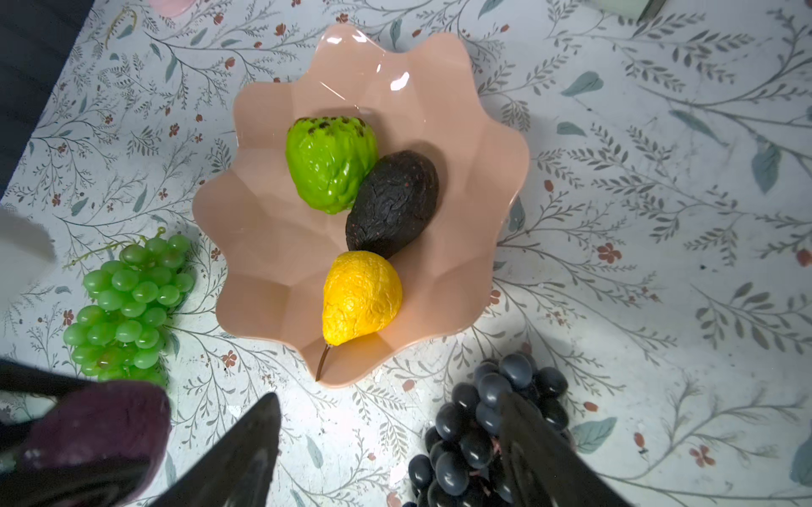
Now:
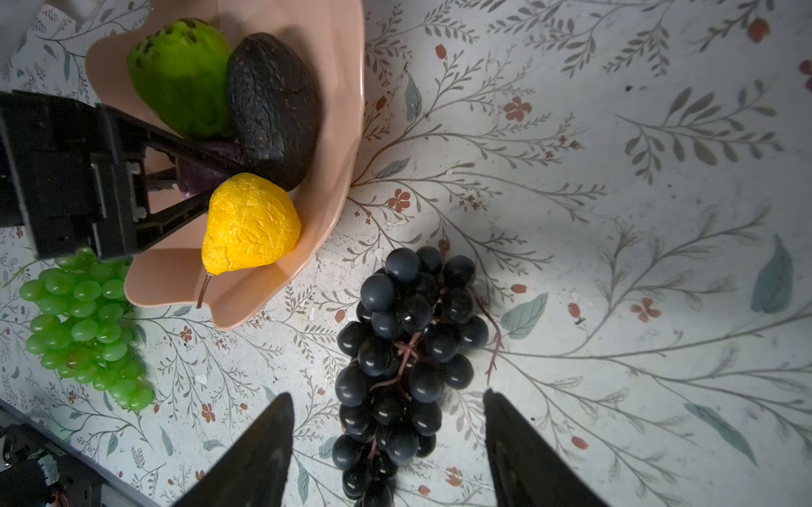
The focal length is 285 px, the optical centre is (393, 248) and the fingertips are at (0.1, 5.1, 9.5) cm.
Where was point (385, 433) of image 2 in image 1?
out of view
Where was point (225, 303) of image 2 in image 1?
[330, 365]
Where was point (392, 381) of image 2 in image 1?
[477, 472]
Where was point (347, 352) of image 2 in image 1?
[444, 435]
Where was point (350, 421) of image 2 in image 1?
[439, 506]
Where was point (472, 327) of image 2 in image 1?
[560, 439]
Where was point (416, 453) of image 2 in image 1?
out of view
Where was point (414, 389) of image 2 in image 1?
[500, 486]
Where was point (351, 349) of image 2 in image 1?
[450, 434]
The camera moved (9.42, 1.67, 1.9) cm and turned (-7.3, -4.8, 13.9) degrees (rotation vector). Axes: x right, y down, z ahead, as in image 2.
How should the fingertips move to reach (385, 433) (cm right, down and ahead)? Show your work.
In image 1: out of view, so can't triangulate
Depth ≈ 15.6 cm
Right of the camera ≈ -0.4 cm
Down from the camera ≈ 9.4 cm
From the fingertips = (right, down, depth) - fingertips = (-0.4, 9.4, 15.6) - (0.1, 5.1, 9.5) = (-0.5, 4.3, 6.1) cm
Between the fingers? no
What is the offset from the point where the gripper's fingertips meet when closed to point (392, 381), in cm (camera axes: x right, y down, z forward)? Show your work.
In image 1: (477, 472)
Lens distortion: small
With the camera's turn undone = (477, 472) rotated by (7.3, 4.8, -13.9) degrees = (541, 398)
Disparity in x = 541 - 392 = 149 px
Pixels from centre = 541 - 393 = 148 px
Depth = (focal length * move right - pixels from centre * move ahead) / disparity = (285 * 9.42 - 148 * 1.9) / 149 = (2684.7 - 281.2) / 149 = 2403.5 / 149 = 16.1 cm
Right of the camera ≈ 0.0 cm
Down from the camera ≈ 7.0 cm
From the fingertips = (right, down, depth) - fingertips = (0.0, 7.0, 16.1) - (0.1, 5.1, 9.5) = (-0.1, 1.9, 6.6) cm
Between the fingers? no
